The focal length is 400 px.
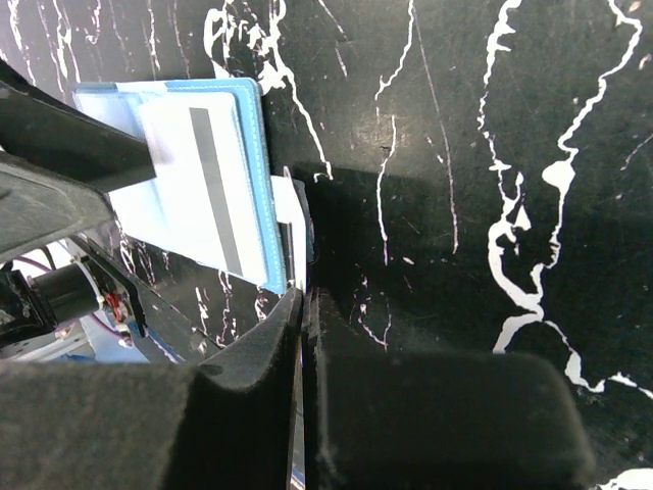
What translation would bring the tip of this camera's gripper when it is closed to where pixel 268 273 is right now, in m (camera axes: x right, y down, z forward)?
(-0.021, -0.005, 0.049)

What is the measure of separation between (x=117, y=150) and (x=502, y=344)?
196 mm

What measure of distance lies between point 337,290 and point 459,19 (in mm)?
112

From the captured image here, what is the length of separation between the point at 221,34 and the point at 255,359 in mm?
145

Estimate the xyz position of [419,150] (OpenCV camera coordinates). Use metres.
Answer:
(0.029, -0.030, 0.124)

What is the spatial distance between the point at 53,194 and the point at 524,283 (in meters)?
0.166

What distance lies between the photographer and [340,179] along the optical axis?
0.152m

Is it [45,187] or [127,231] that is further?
[127,231]

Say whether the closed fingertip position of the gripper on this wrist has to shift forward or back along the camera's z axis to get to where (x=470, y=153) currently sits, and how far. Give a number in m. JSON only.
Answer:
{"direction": "back", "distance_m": 0.036}

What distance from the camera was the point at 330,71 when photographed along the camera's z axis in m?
0.137

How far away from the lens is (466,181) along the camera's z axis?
0.117m

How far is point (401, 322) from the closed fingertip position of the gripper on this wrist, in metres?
0.040

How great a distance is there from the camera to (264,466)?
0.227ft

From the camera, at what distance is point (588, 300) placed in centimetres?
10.6

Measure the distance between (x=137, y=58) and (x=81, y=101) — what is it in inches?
1.76

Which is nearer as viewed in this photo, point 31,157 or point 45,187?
point 45,187

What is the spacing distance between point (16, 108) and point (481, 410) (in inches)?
9.51

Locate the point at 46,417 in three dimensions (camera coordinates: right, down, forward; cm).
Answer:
(-2.2, 1.3, 3.1)

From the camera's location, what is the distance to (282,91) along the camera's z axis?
15.6cm

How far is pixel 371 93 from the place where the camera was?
5.07 inches

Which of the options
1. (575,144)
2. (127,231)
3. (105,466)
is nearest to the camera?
(105,466)

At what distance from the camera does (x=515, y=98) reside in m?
0.100

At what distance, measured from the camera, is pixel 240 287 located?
0.788 ft

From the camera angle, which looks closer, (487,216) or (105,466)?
(105,466)

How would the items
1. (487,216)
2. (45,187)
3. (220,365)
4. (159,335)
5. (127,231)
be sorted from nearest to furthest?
(220,365)
(487,216)
(45,187)
(127,231)
(159,335)

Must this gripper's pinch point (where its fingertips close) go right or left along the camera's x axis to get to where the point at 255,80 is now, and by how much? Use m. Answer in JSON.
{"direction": "left", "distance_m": 0.021}

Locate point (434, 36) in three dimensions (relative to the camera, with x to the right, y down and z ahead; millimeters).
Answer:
(29, -58, 108)
